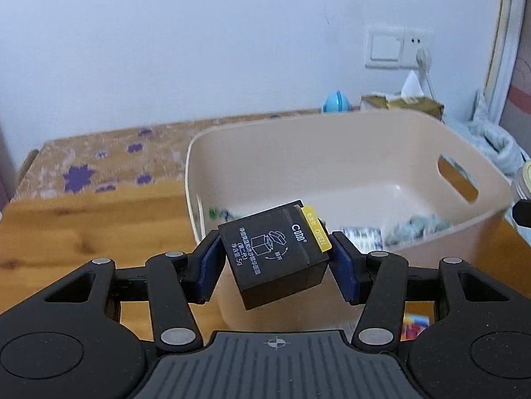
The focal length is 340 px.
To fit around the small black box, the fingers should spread 4.0 cm.
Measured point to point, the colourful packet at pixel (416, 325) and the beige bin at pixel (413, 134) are 24.7 cm apart.
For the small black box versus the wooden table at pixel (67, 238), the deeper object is the wooden table.
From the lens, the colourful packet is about 25.6 cm away.
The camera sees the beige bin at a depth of 41.4 cm.
